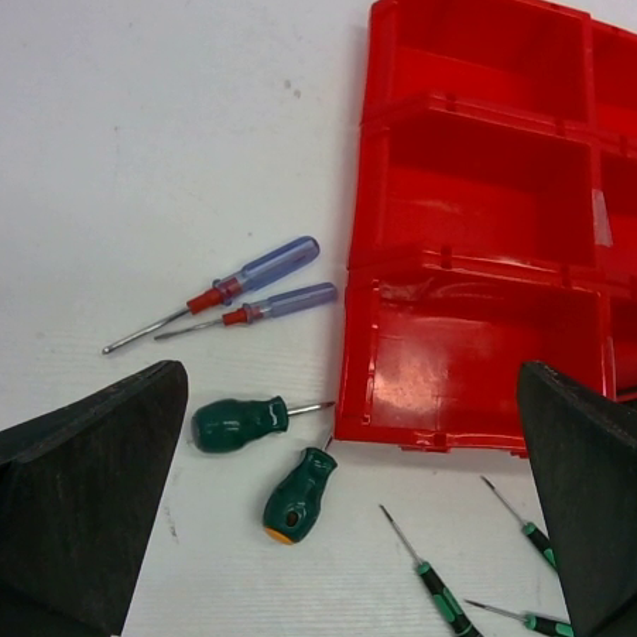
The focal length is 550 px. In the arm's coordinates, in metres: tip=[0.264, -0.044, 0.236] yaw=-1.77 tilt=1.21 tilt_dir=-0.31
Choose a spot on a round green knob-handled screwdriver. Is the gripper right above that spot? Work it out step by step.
Round green knob-handled screwdriver: at (293, 506)
Going straight down, the gripper lands at: (261, 439)
Error right in the image ≈ 0.020 m
Error up in the image ≈ -0.040 m
Image right, in the arm's axes = (cos(yaw), sin(yaw)) = (cos(-1.77), sin(-1.77)) = (-0.198, -0.980)
Image up, in the arm's axes = (-sin(yaw), cos(yaw)) = (0.980, -0.198)
Move = error right × image right + error up × image up = 0.020 × (-0.198, -0.980) + (-0.040) × (0.980, -0.198) = (-0.043, -0.012) m
New position = tip + move = (0.264, -0.044) + (-0.043, -0.012) = (0.221, -0.056) m
Distance to move = √((-0.043)² + (-0.012)²) = 0.045 m
Lined up (within 0.02 m)? 0.045 ≥ 0.02, so no
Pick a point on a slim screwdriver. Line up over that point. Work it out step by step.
Slim screwdriver: at (528, 527)
Going straight down, the gripper lands at: (261, 439)
Error right in the image ≈ 0.201 m
Error up in the image ≈ -0.057 m
Image right, in the arm's axes = (cos(yaw), sin(yaw)) = (cos(-1.77), sin(-1.77)) = (-0.198, -0.980)
Image up, in the arm's axes = (-sin(yaw), cos(yaw)) = (0.980, -0.198)
Move = error right × image right + error up × image up = 0.201 × (-0.198, -0.980) + (-0.057) × (0.980, -0.198) = (-0.096, -0.186) m
New position = tip + move = (0.264, -0.044) + (-0.096, -0.186) = (0.168, -0.230) m
Distance to move = √((-0.096)² + (-0.186)²) = 0.209 m
Lined up before the move (within 0.02 m)? 0.209 ≥ 0.02, so no
